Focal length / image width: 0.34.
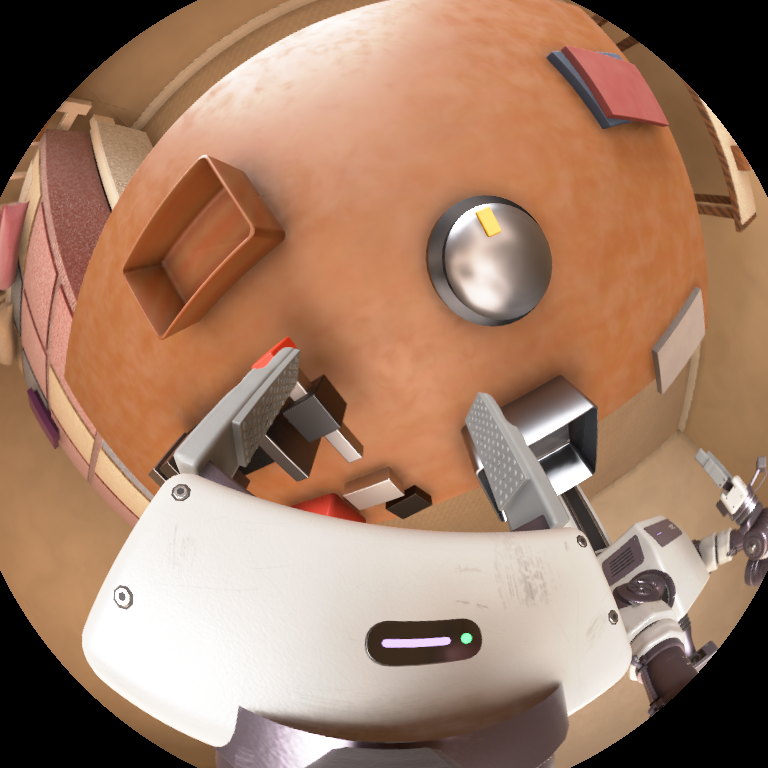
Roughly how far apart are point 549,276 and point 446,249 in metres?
0.118

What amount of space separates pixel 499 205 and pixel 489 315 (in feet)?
0.381

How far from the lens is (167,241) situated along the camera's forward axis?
21.1 cm

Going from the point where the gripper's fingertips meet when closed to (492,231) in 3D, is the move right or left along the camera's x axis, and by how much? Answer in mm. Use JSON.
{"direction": "right", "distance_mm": 98}

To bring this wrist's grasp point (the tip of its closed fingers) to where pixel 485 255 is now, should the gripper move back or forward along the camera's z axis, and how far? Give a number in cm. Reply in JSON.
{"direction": "forward", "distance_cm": 6.4}

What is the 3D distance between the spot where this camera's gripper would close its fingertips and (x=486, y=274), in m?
0.162

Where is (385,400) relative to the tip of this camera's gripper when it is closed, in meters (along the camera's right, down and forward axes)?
(-0.001, 0.020, 0.195)

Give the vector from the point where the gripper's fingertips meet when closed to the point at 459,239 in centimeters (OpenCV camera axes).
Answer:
(6.8, -13.7, 6.1)

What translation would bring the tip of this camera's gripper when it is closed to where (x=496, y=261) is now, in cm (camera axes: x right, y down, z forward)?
(10.5, -12.0, 6.5)

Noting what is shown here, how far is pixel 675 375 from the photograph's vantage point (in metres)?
0.291

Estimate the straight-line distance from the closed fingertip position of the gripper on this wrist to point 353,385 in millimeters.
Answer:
190

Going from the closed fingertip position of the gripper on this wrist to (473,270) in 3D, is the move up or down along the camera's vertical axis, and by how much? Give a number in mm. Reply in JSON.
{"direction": "up", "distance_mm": 110}

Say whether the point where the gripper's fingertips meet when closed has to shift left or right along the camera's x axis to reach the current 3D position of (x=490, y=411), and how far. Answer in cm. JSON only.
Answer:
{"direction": "right", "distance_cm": 5.4}

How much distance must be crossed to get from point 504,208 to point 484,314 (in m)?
0.114

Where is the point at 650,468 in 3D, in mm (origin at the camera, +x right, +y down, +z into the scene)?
(2641, 837, 1459)

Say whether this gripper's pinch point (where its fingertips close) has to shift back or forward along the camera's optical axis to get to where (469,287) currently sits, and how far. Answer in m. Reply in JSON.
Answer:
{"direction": "forward", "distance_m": 0.081}

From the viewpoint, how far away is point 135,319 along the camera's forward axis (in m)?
0.279

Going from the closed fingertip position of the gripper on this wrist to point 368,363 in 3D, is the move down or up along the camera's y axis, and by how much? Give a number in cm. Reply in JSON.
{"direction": "up", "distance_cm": 2.8}

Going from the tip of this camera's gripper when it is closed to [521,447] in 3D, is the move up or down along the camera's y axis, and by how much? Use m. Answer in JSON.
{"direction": "down", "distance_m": 0.026}

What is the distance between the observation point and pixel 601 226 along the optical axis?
213 mm
